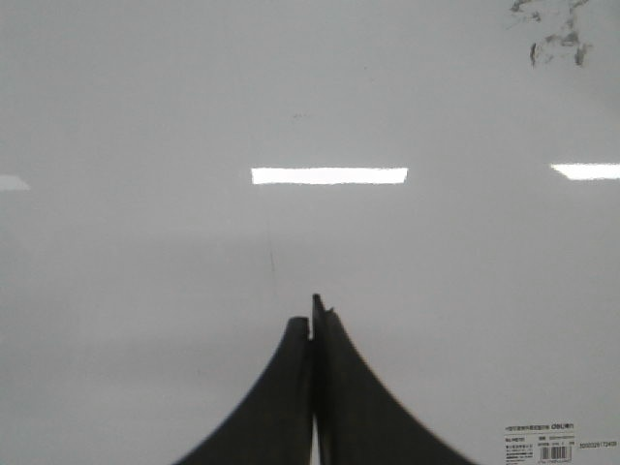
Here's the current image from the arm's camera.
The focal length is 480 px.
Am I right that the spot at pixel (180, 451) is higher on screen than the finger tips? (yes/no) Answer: no
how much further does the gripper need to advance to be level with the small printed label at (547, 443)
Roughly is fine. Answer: 17 cm
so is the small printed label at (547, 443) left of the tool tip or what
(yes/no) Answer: no
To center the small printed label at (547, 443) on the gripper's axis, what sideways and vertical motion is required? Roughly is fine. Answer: 17 cm to the right, then 20 cm down
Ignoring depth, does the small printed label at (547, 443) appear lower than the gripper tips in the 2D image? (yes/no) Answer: yes
